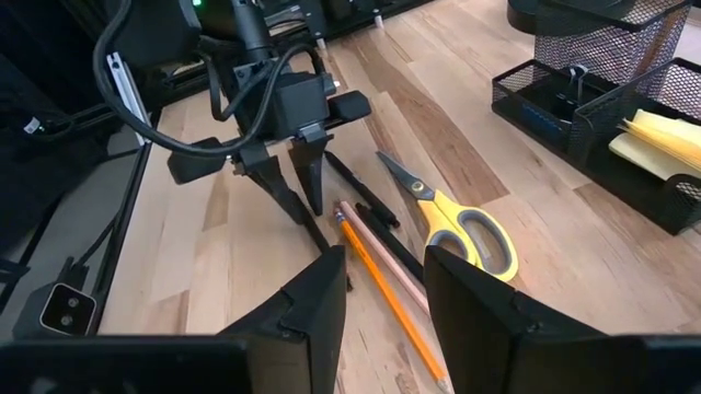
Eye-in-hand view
With x growing to the right, is centre_x minus the yellow-handled scissors's x greater than zero?
Answer:
no
If one sentence says the yellow-handled scissors is not left of centre and another says the yellow-handled scissors is not right of centre, which sentence is wrong, the second or the first?
Answer:
the second
